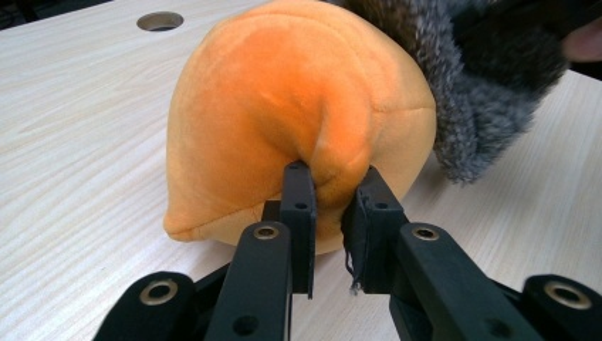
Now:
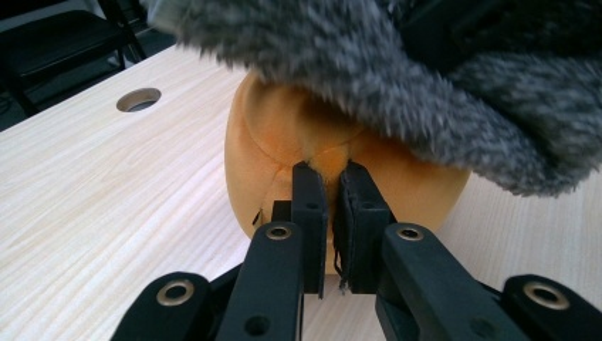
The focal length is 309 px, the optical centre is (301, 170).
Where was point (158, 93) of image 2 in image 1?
[180, 19]
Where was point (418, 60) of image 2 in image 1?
moved
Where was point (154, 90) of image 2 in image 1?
[176, 15]
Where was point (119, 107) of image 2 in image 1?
[140, 25]
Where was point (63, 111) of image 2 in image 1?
[81, 18]
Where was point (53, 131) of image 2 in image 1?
[69, 35]
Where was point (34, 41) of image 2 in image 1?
out of view
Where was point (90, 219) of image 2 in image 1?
[101, 121]
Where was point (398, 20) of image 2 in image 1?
moved
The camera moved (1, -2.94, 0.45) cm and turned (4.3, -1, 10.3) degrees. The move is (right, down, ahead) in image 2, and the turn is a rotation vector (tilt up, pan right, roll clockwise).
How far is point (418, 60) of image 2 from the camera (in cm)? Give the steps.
Same point in image 1: it moved, so can't triangulate
Estimated depth ≈ 9.2 cm
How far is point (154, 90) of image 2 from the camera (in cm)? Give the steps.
Same point in image 1: (176, 15)
Lens distortion: small
Without the rotation = (176, 15) rotated by (-4.3, 1, -10.3) degrees = (163, 67)
Disparity in y = 67 - 90 = -23 px
Pixels from centre = 67 - 170 = -103 px
Depth = (focal length * move down - pixels from centre * move ahead) / disparity = (309 * (-2.94) - (-103) * 0.45) / (-23) = (-908.46 - (-46.35)) / (-23) = -862.11 / (-23) = 37.5 cm
